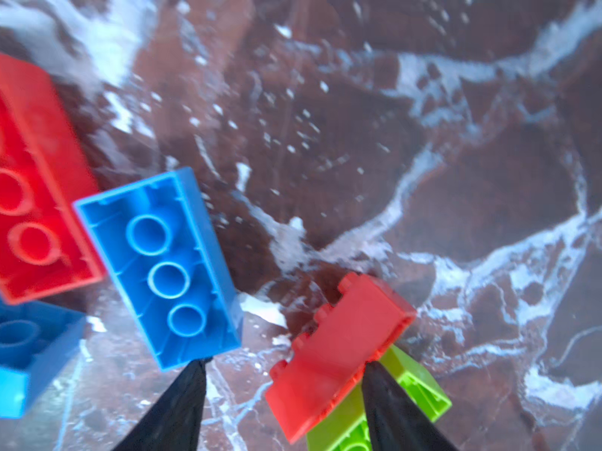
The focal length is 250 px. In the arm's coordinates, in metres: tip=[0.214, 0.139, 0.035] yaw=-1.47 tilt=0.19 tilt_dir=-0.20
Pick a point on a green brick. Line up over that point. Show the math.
Green brick: pixel (414, 386)
Spot straight below the gripper: (274, 322)
Error right in the image ≈ 0.065 m
Error up in the image ≈ -0.026 m
Image right, in the arm's axes = (cos(yaw), sin(yaw)) = (cos(-1.47), sin(-1.47)) = (0.101, -0.995)
Image up, in the arm's axes = (-sin(yaw), cos(yaw)) = (0.995, 0.101)
Move = error right × image right + error up × image up = 0.065 × (0.101, -0.995) + (-0.026) × (0.995, 0.101) = (-0.019, -0.067) m
New position = tip + move = (0.214, 0.139) + (-0.019, -0.067) = (0.195, 0.072) m
Distance to move = √((-0.019)² + (-0.067)²) = 0.070 m
Lined up before moving (within 0.02 m)? 0.070 ≥ 0.02, so no
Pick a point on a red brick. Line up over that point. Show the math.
Red brick: pixel (336, 351)
Spot straight below the gripper: (274, 322)
Error right in the image ≈ 0.022 m
Error up in the image ≈ 0.006 m, ignoring height (the point only appears below the landing spot because of the viewpoint)
Image right, in the arm's axes = (cos(yaw), sin(yaw)) = (cos(-1.47), sin(-1.47)) = (0.101, -0.995)
Image up, in the arm's axes = (-sin(yaw), cos(yaw)) = (0.995, 0.101)
Move = error right × image right + error up × image up = 0.022 × (0.101, -0.995) + 0.006 × (0.995, 0.101) = (0.008, -0.021) m
New position = tip + move = (0.214, 0.139) + (0.008, -0.021) = (0.222, 0.118) m
Distance to move = √(0.008² + (-0.021)²) = 0.022 m
Lined up before moving (within 0.02 m)? 0.022 ≥ 0.02, so no
